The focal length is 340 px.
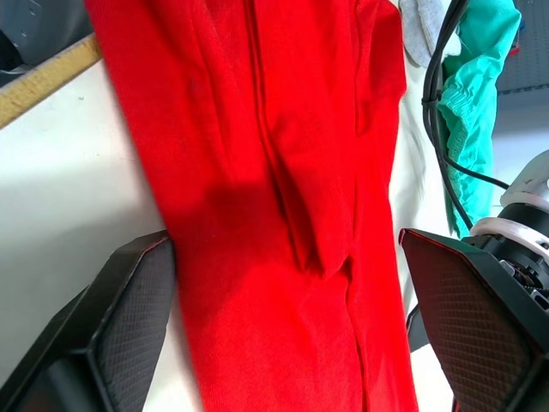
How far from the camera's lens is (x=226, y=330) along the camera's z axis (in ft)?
0.336

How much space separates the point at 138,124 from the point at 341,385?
0.146 meters

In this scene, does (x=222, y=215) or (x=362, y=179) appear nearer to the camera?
(x=222, y=215)

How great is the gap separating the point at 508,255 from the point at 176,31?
0.239 meters

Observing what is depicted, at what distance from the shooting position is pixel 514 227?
22.6 centimetres

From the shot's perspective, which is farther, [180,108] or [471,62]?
[471,62]

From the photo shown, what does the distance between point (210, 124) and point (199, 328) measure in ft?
0.197

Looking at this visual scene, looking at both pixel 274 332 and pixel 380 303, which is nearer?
pixel 274 332

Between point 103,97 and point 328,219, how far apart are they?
0.083m

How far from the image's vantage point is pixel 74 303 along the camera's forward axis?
0.200 feet

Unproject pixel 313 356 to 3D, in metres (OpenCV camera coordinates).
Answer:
(0.016, 0.062, 0.136)

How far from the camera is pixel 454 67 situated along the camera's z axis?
1.269ft

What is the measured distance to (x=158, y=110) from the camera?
9.2 centimetres

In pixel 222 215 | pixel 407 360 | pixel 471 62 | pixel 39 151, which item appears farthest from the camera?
pixel 471 62

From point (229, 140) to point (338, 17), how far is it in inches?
3.64

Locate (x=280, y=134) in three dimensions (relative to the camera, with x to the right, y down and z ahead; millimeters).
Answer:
(3, -26, 124)

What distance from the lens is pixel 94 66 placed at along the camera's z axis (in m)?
0.086

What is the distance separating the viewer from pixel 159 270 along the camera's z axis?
8.0 cm

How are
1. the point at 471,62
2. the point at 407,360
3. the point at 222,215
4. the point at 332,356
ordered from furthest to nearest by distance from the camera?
the point at 471,62 → the point at 407,360 → the point at 332,356 → the point at 222,215

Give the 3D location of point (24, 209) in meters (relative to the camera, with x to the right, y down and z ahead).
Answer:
(-0.055, 0.001, 0.074)

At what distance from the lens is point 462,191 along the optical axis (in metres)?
0.409

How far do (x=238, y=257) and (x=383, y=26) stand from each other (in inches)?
7.63

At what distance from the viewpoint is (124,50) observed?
0.281 feet
